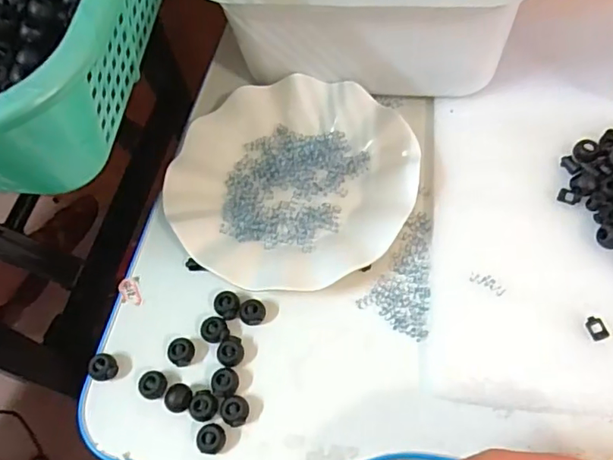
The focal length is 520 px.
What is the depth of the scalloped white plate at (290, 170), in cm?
39.6
